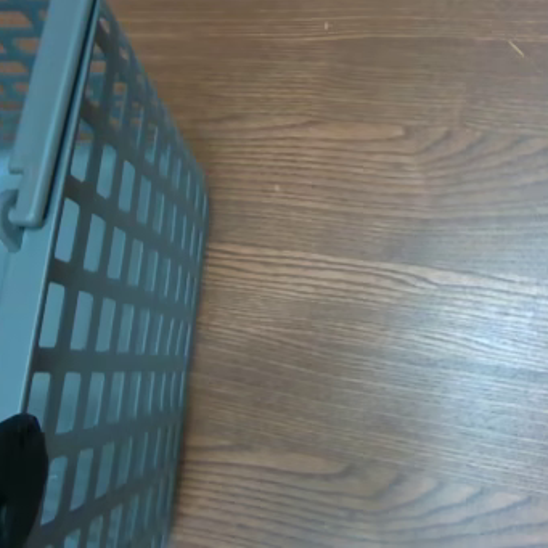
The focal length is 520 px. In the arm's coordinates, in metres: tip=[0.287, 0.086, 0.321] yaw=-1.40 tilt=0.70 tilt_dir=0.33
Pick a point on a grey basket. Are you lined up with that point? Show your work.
Grey basket: at (57, 167)
Spot straight below the gripper: (369, 401)
Error right in the picture ≈ -0.105 m
Error up in the picture ≈ 0.088 m
Picture right, in the arm's axes = (cos(yaw), sin(yaw)) = (cos(-1.40), sin(-1.40)) = (0.170, -0.985)
Picture up, in the arm's axes = (-sin(yaw), cos(yaw)) = (0.985, 0.170)
Move = error right × picture right + error up × picture up = -0.105 × (0.170, -0.985) + 0.088 × (0.985, 0.170) = (0.069, 0.118) m
Goal = tip + move = (0.287, 0.086) + (0.069, 0.118) = (0.356, 0.204) m
Length of the move = √(0.069² + 0.118²) = 0.137 m
Lined up (within 0.02 m)? 0.137 ≥ 0.02, so no
